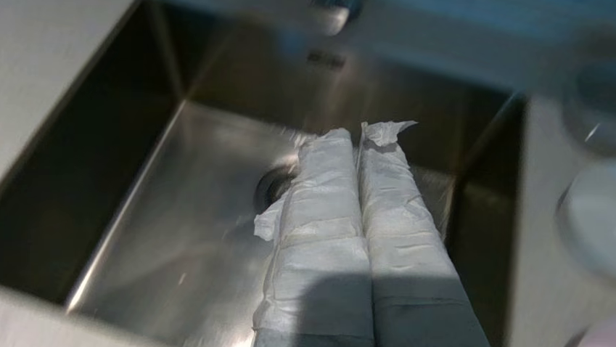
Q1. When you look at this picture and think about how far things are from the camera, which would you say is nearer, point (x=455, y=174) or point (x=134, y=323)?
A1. point (x=134, y=323)

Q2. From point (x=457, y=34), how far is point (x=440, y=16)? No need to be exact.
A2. approximately 37 millimeters

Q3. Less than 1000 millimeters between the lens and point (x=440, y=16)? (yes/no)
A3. yes

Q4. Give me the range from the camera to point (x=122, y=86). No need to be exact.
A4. approximately 608 millimeters

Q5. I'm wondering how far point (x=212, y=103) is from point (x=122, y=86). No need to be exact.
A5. approximately 180 millimeters

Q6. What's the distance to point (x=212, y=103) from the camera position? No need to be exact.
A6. approximately 767 millimeters

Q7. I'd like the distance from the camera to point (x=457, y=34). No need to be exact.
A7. approximately 598 millimeters

